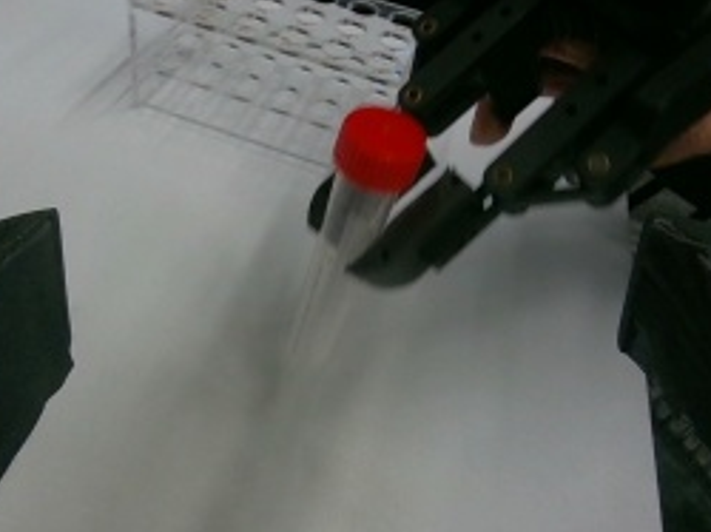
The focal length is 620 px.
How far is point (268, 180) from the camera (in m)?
0.344
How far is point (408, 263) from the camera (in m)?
0.171
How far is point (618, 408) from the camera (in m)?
0.272
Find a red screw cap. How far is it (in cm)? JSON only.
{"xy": [382, 137], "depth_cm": 15.7}
